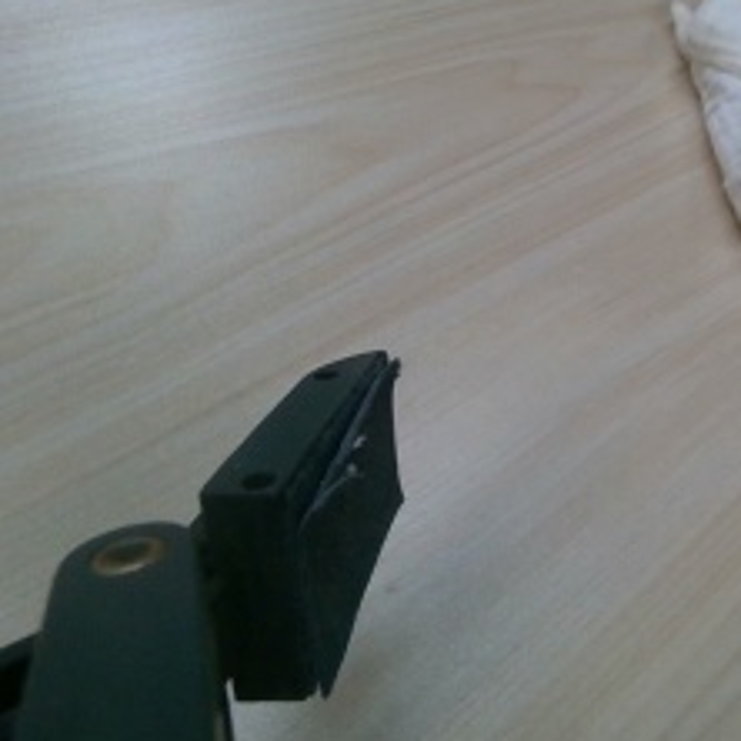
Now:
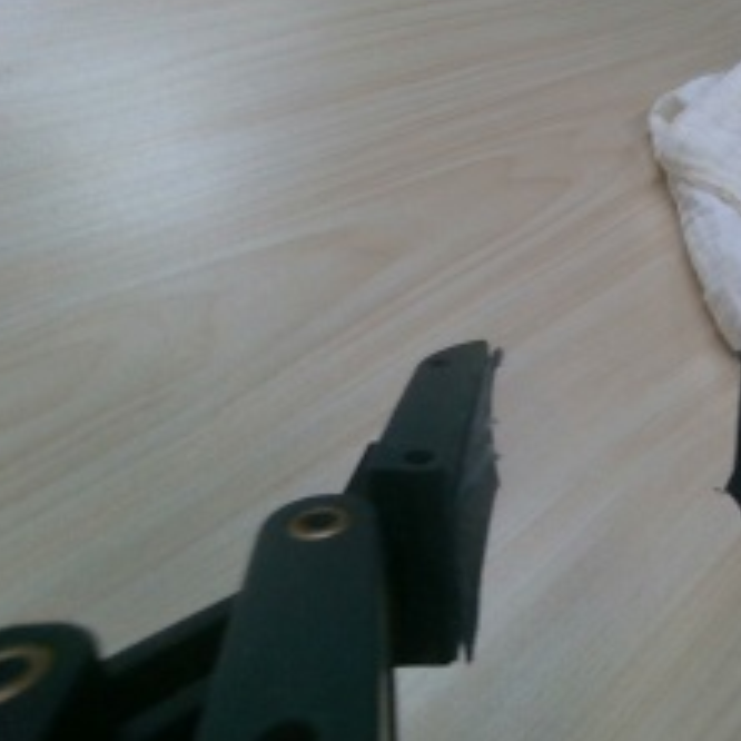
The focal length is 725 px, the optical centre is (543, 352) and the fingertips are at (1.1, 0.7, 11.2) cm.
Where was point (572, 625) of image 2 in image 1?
[556, 572]
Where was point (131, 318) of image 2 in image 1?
[71, 205]
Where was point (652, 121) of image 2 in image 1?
[675, 10]
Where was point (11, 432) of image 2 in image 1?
out of view
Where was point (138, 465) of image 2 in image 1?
[69, 368]
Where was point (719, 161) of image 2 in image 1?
out of view
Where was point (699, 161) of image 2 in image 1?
[729, 44]
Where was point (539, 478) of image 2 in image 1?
[527, 409]
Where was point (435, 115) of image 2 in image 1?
[435, 6]
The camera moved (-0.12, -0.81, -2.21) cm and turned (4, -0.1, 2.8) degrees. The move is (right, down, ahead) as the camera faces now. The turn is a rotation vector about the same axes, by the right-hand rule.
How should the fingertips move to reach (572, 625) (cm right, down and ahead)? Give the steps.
In image 1: (556, 572)
Lens distortion: small
With the camera's turn undone = (556, 572) rotated by (-4, 0.1, -2.8) degrees = (570, 628)
Parallax in y = 628 - 625 = 3 px, too small to triangulate
Estimated depth ≈ 16.2 cm
Right of the camera = (x - centre x) × depth / focal length = (572 - 543) × 16.2 / 725 = 0.6 cm
Down from the camera = (y - centre y) × depth / focal length = (625 - 352) × 16.2 / 725 = 6.1 cm
Offset = (right, down, depth) - fingertips = (0.6, 6.1, 16.2) - (1.1, 0.7, 11.2) = (-0.5, 5.4, 5.0) cm
Between the fingers? no
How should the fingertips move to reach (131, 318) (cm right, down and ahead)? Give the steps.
In image 1: (71, 205)
Lens distortion: small
With the camera's turn undone = (71, 205) rotated by (-4, 0.1, -2.8) degrees = (72, 280)
Parallax in x = 72 - 131 = -59 px
Pixels from centre = 72 - 543 = -471 px
Depth = (focal length × move right - pixels from centre × move ahead) / parallax = (725 × (-0.12) - (-471) × (-2.21)) / (-59) = (-87 - 1040.91) / (-59) = -1127.91 / (-59) = 19.1 cm
Right of the camera = (x - centre x) × depth / focal length = (131 - 543) × 19.1 / 725 = -10.9 cm
Down from the camera = (y - centre y) × depth / focal length = (318 - 352) × 19.1 / 725 = -0.9 cm
Offset = (right, down, depth) - fingertips = (-10.9, -0.9, 19.1) - (1.1, 0.7, 11.2) = (-12.0, -1.6, 7.9) cm
Between the fingers? no
